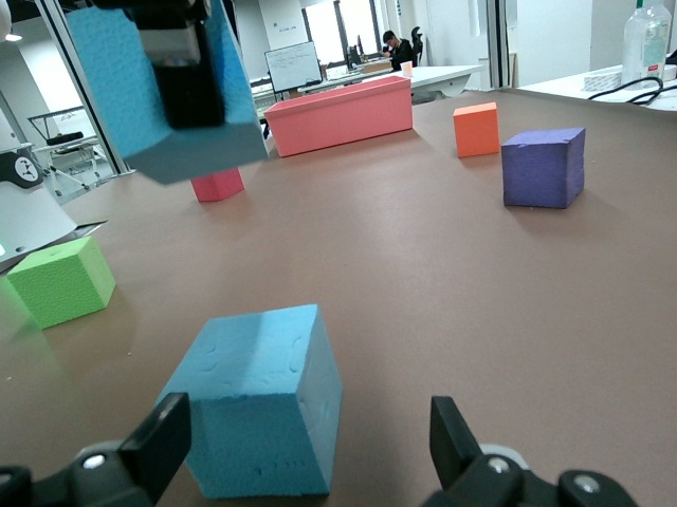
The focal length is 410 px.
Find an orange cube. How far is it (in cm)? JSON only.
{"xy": [476, 121], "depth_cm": 58.7}
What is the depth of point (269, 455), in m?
0.168
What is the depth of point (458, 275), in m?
0.316
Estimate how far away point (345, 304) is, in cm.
31.3
